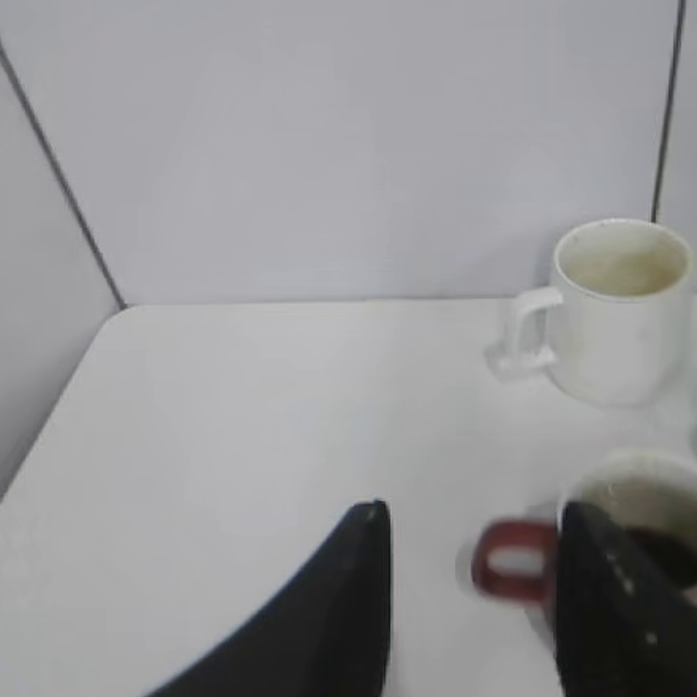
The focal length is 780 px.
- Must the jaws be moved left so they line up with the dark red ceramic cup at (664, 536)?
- no
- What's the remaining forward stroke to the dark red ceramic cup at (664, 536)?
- 212 millimetres
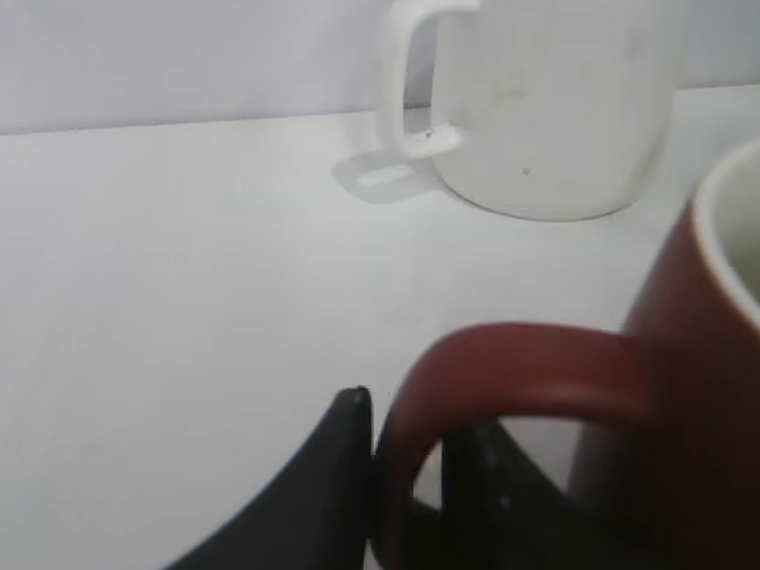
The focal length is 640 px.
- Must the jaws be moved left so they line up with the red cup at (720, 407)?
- no
